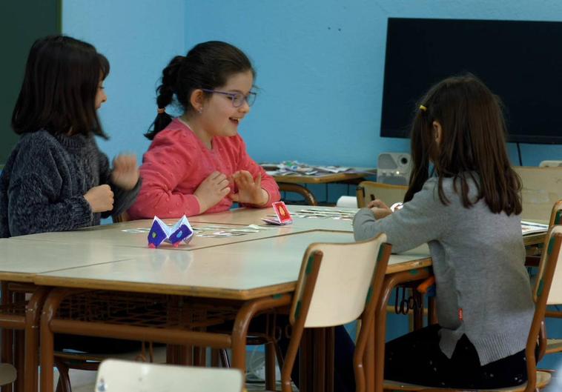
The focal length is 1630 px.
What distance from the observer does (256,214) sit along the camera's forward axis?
5711 millimetres

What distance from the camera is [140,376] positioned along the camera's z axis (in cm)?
248

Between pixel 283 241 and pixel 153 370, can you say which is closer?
pixel 153 370

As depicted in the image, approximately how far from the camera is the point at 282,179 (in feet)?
26.9

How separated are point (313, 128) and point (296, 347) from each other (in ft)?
19.9

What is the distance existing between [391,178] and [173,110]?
263cm

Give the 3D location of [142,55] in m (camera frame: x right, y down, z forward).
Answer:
(-0.76, -0.77, 8.95)

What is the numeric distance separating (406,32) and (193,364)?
403 cm

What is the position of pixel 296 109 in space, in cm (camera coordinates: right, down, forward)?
(9, -51, 953)

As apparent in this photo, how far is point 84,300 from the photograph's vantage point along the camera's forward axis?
158 inches

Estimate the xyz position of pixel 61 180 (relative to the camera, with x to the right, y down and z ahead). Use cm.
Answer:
(-62, -4, 460)

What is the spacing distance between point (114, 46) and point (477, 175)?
4526mm

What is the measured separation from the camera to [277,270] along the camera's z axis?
351 cm

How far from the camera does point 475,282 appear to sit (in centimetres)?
413

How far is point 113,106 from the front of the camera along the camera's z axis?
8473mm

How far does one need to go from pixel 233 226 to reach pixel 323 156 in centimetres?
442

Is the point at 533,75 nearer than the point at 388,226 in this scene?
No

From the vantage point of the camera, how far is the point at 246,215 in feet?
18.6

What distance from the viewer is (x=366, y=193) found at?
628 cm

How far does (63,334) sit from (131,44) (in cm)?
446

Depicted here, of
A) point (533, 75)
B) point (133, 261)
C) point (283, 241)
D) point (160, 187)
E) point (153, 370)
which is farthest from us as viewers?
point (533, 75)

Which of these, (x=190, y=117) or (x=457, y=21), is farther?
(x=457, y=21)

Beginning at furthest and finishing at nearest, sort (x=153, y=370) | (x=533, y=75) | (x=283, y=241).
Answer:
(x=533, y=75) → (x=283, y=241) → (x=153, y=370)
